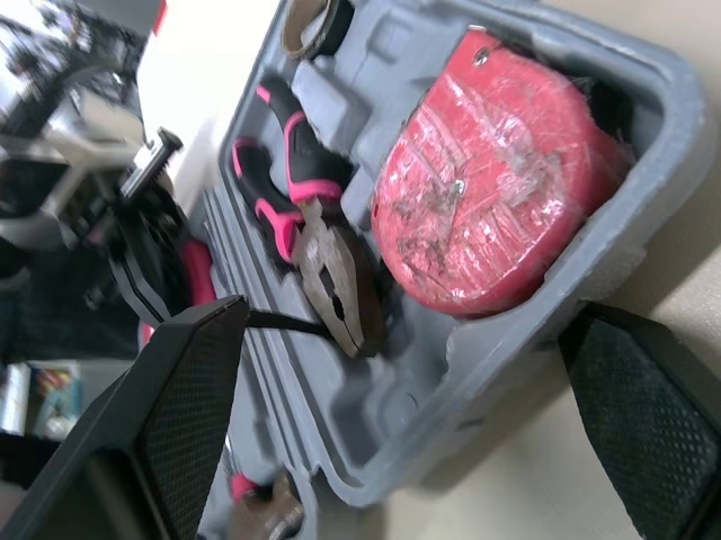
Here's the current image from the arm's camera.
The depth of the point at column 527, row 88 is 85 mm.
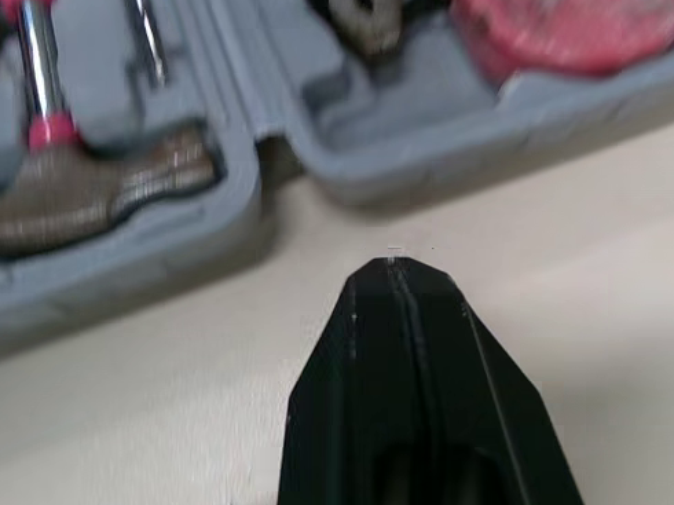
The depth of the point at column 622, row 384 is 108 mm.
